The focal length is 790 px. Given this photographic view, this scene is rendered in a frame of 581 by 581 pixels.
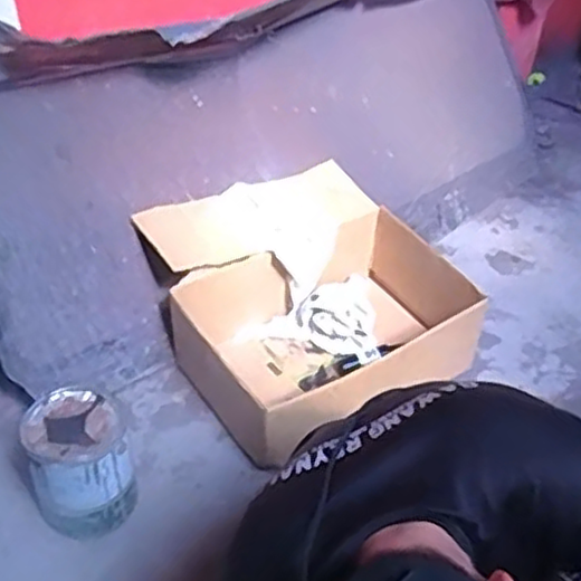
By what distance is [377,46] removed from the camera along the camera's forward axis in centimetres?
170.6

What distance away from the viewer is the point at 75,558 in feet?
4.275

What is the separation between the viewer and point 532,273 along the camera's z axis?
1798 mm

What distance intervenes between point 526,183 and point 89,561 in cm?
136.5

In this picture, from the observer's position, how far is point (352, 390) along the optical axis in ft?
4.499

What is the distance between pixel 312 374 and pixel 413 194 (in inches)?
20.11

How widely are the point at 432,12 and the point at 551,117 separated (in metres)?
0.626

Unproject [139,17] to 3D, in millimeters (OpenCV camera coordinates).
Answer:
(-261, -471, 1416)

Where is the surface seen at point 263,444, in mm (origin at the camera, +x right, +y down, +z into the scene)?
(-49, 279, 1423)

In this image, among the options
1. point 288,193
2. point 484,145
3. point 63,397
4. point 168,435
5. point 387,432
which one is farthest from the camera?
point 484,145

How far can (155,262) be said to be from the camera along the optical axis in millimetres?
1537

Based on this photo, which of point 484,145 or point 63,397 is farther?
point 484,145

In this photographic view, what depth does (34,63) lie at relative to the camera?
128.2 cm

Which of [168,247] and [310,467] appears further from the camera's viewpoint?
[168,247]

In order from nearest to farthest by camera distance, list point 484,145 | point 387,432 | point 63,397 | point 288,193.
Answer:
point 387,432
point 63,397
point 288,193
point 484,145

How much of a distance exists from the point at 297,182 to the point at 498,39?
0.623m

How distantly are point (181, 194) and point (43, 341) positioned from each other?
387 millimetres

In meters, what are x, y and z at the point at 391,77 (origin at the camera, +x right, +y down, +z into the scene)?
(0.220, -0.460, 1.735)

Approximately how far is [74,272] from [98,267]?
0.161 ft

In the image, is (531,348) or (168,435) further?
(531,348)

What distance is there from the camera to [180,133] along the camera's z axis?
1.548 m

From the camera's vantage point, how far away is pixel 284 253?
1.560 m

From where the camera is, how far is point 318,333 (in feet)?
5.327
